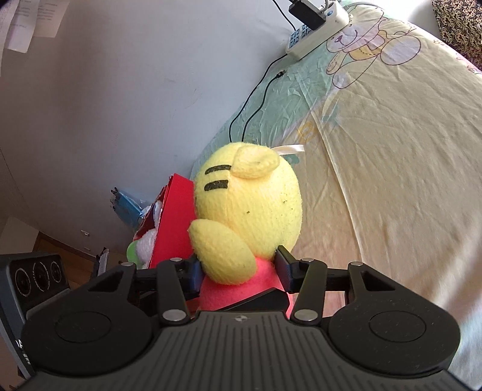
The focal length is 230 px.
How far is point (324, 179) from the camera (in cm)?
24.8
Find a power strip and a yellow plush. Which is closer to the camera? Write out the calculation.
Power strip: at (305, 40), depth ≈ 36.7 cm
Yellow plush: at (246, 189), depth ≈ 12.2 cm
Depths: 12.2 < 36.7
Closer: yellow plush
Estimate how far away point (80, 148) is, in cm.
82.0
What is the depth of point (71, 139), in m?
0.775
